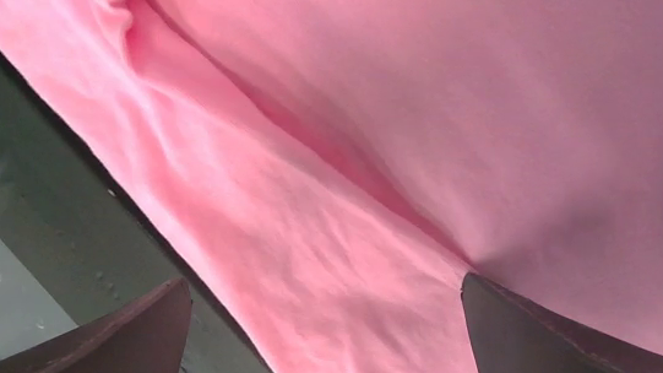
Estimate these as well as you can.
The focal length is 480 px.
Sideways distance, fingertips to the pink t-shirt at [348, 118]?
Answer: 0.7 centimetres to the right.
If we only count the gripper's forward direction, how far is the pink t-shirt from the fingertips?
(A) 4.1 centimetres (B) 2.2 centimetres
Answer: (A)
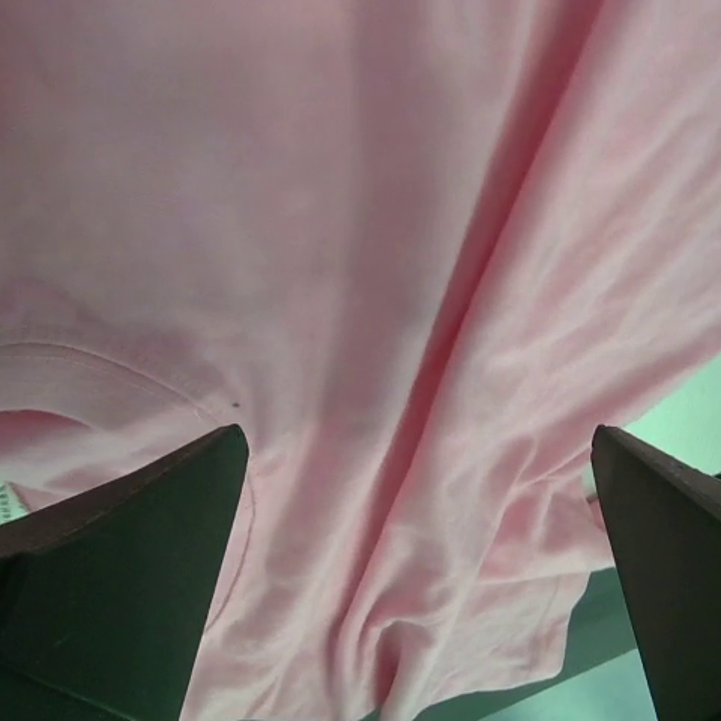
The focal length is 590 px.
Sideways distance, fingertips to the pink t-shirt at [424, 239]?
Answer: 0.2 centimetres to the right.
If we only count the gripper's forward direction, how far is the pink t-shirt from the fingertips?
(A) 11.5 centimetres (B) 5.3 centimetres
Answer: (B)
